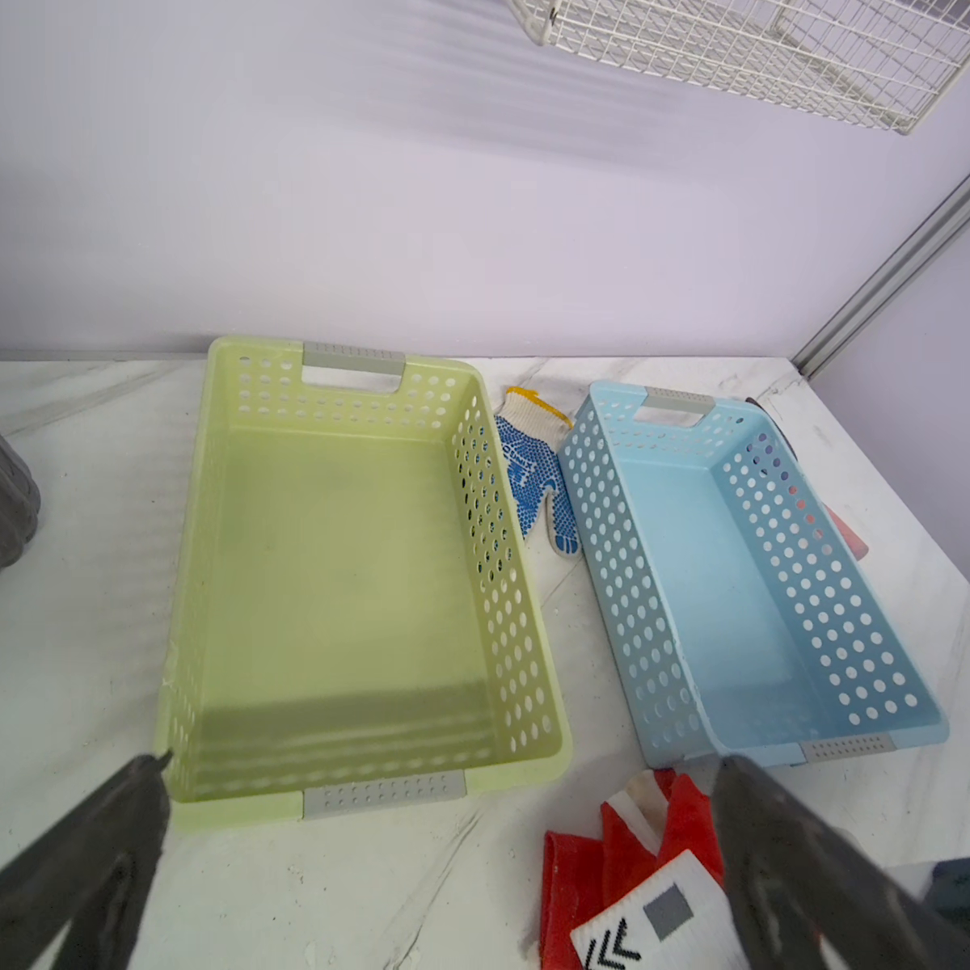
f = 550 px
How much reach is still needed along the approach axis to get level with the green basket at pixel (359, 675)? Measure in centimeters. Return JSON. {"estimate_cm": 21}
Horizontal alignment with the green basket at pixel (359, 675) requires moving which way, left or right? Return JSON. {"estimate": "left"}
